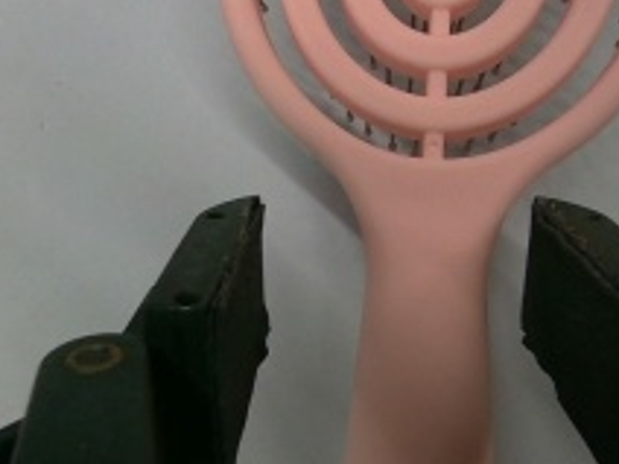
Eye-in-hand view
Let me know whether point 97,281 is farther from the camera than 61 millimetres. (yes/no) yes
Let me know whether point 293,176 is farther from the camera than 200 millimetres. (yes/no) no
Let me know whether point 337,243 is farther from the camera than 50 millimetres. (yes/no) yes
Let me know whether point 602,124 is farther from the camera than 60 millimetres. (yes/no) yes
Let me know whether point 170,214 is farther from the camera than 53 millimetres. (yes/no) yes
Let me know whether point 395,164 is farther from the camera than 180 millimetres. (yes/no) no
